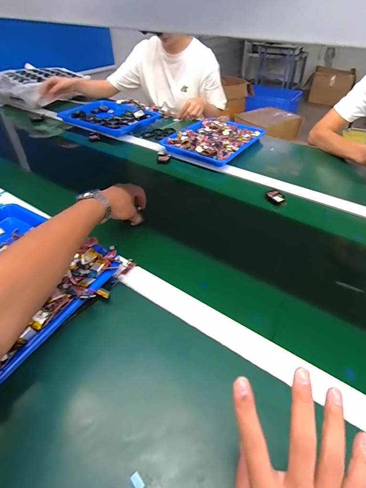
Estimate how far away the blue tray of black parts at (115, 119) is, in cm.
106.8
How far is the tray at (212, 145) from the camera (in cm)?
92.4
